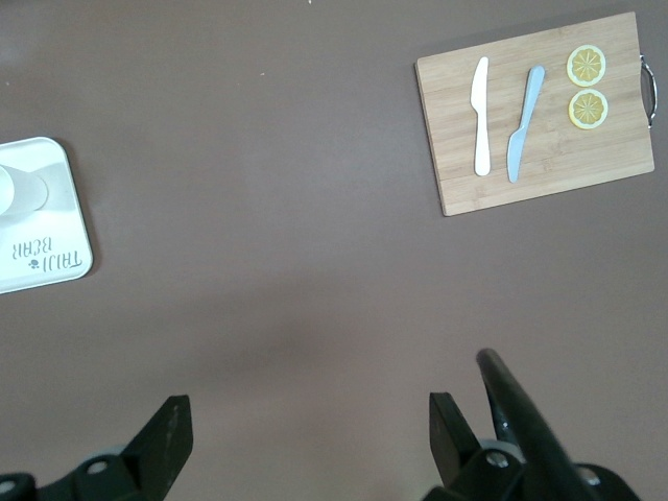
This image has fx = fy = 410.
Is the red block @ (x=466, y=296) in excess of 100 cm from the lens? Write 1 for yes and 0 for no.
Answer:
This photo doesn't show any red block.
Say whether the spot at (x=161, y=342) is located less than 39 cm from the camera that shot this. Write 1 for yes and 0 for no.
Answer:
0
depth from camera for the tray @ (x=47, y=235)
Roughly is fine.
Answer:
approximately 63 cm
